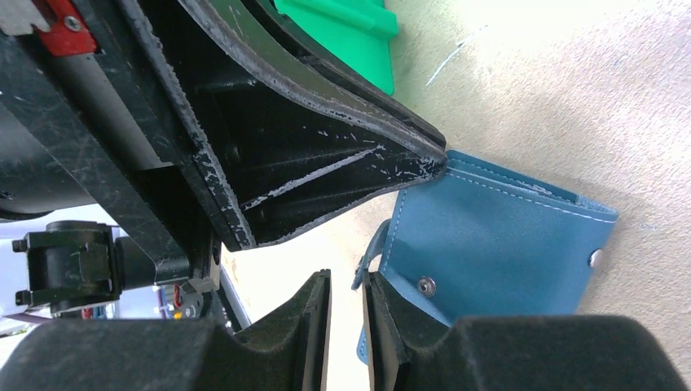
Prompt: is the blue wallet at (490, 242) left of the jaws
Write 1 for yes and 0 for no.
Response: 0

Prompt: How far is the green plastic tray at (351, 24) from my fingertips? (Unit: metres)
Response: 0.108

